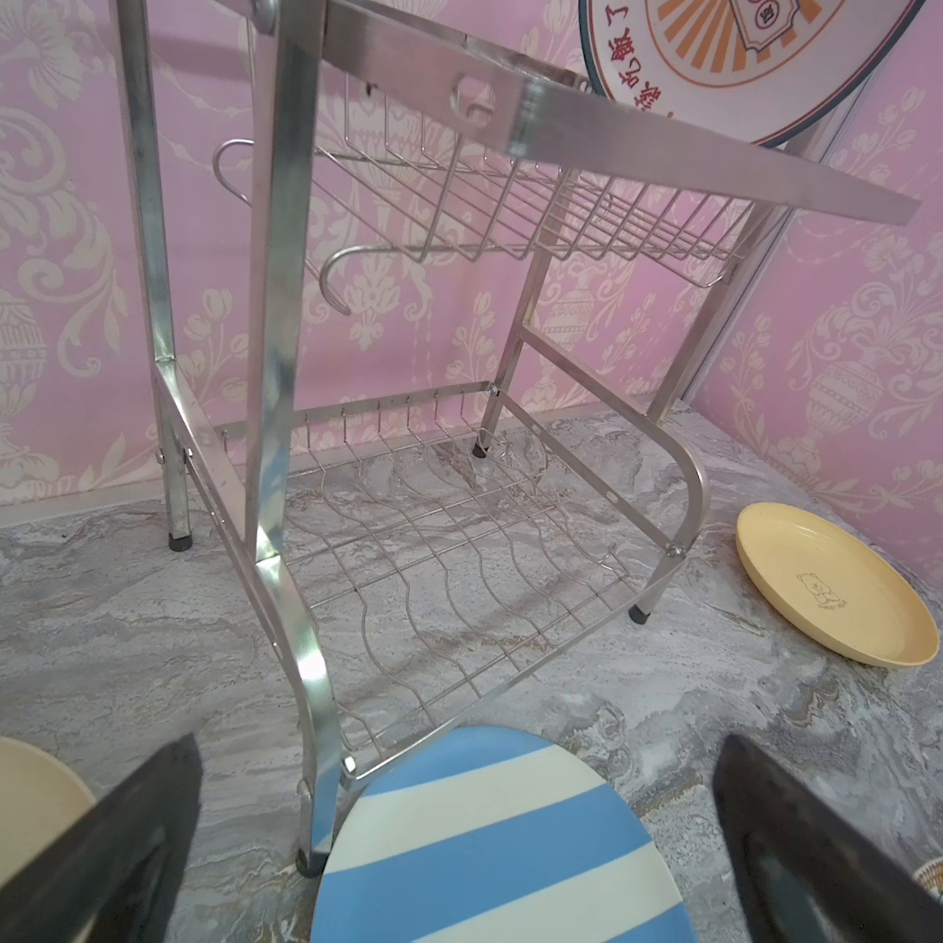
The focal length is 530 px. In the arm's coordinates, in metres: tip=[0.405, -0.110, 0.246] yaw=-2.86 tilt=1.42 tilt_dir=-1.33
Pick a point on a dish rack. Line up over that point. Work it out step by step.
Dish rack: pixel (465, 564)
Going straight down, the gripper lands: below the picture
Offset right in the picture ≈ 0.073 m
Offset up in the picture ≈ 0.282 m
Picture right, in the arm's axes = (cos(yaw), sin(yaw)) = (cos(-2.86), sin(-2.86)) = (-0.961, -0.278)
Picture up, in the arm's axes = (-sin(yaw), cos(yaw)) = (0.278, -0.961)
Move = offset right * picture right + offset up * picture up = 0.073 * (-0.961, -0.278) + 0.282 * (0.278, -0.961) = (0.008, -0.291) m
Target = tip + move = (0.405, -0.110) + (0.008, -0.291) = (0.413, -0.401) m
Length of the move = sqrt(0.008^2 + (-0.291)^2) = 0.291 m
Lined up before moving (within 0.02 m)? 0.291 >= 0.02, so no
